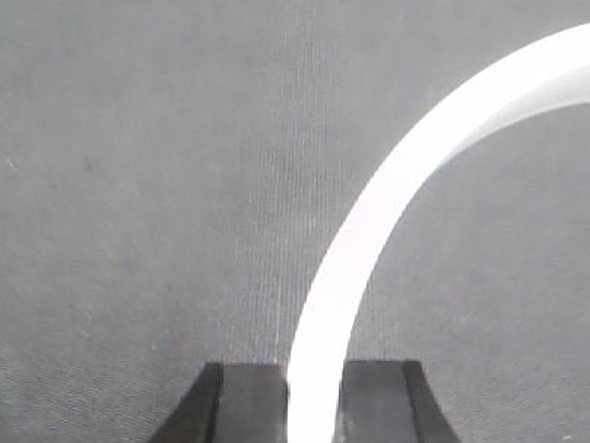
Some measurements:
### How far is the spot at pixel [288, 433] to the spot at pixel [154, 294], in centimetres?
27.9cm

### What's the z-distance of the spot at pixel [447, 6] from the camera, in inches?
20.4in

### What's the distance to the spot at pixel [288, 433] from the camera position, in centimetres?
9.5cm

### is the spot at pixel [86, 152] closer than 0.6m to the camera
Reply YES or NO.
YES

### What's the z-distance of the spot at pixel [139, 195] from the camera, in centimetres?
40.3cm

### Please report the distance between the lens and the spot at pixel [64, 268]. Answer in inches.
14.7in

